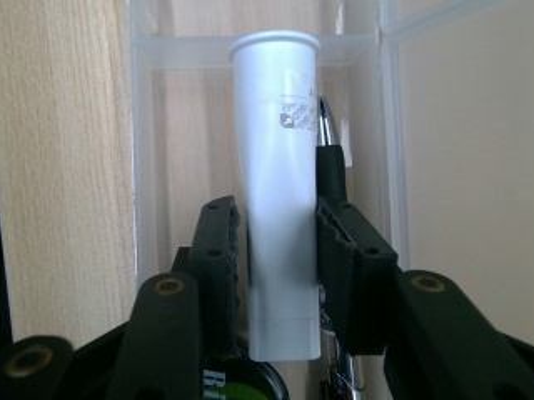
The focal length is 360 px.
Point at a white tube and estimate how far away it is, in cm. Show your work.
Location: (272, 55)
Opposite edges: (274, 32), (276, 360)
Apparent span = √((276 - 274)² + (360 - 32)²) = 328 px
True span ≈ 7.6 cm
Depth = focal length × true span / apparent span = 360 × 7.6 / 328 = 8.3 cm
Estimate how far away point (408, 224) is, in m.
0.12
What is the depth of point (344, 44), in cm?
12.3
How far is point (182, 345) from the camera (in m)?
0.05
